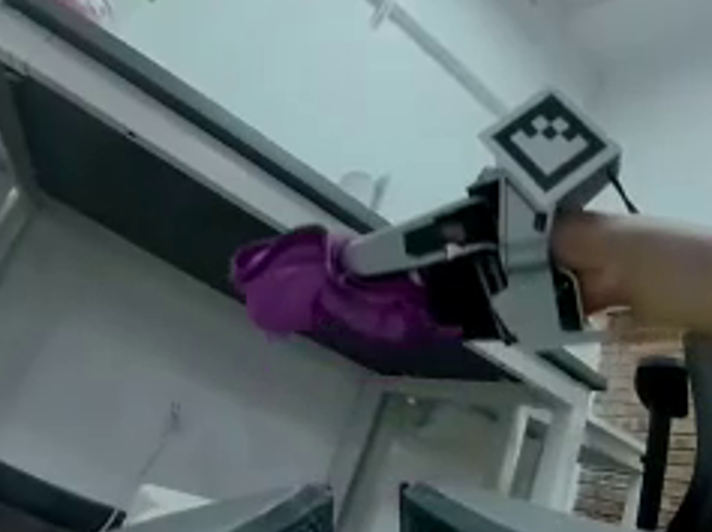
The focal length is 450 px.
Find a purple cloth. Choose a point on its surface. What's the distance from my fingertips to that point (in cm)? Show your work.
Where the fingertips would meet: at (401, 479), depth ≈ 11.0 cm
Purple cloth: at (295, 284), depth ≈ 32.4 cm
Ahead = object depth − fingertip depth = 32.4 − 11.0 = 21.4 cm
Right of the fingertips ≈ -6.1 cm
Down from the fingertips ≈ -4.3 cm
Total distance = √(ahead² + right² + down²) = √(21.4² + (-6.1)² + (-4.3)²) = 22.7 cm
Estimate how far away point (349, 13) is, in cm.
169.7
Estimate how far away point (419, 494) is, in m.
0.105
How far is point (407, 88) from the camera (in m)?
1.805
